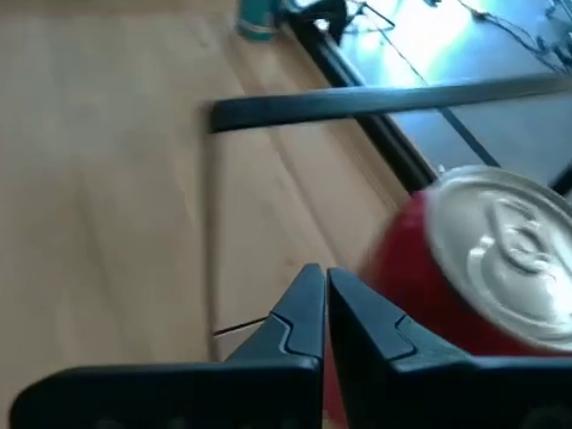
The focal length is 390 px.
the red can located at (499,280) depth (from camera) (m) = 0.109
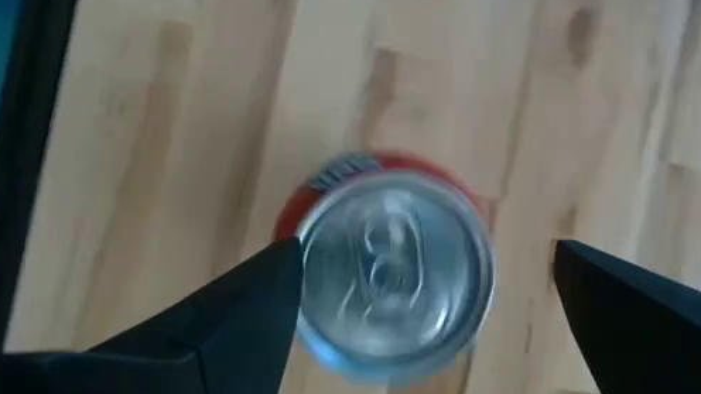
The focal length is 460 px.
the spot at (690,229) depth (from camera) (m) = 0.261
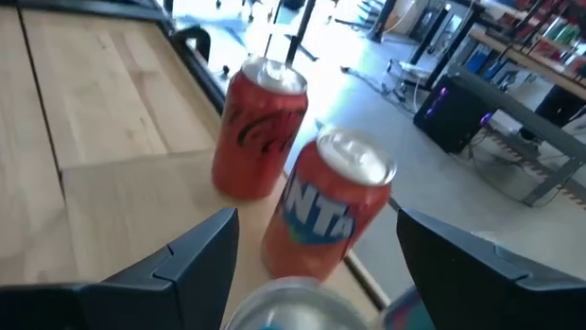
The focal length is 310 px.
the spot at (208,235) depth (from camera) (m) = 0.079
